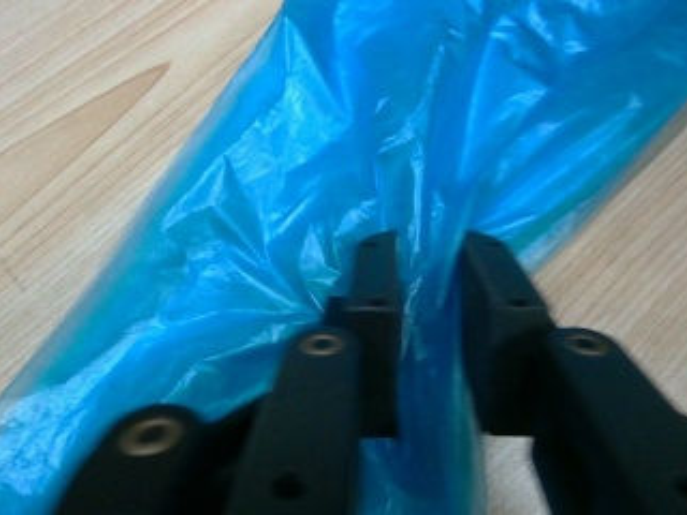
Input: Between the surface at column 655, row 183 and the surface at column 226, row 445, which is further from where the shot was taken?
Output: the surface at column 655, row 183
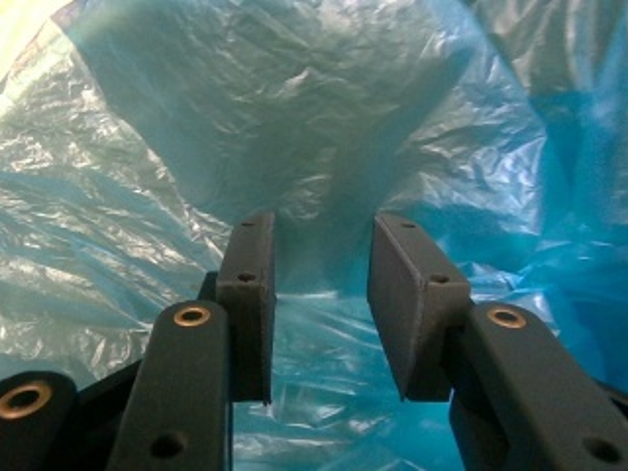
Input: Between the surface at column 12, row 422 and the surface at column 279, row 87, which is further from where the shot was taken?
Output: the surface at column 279, row 87
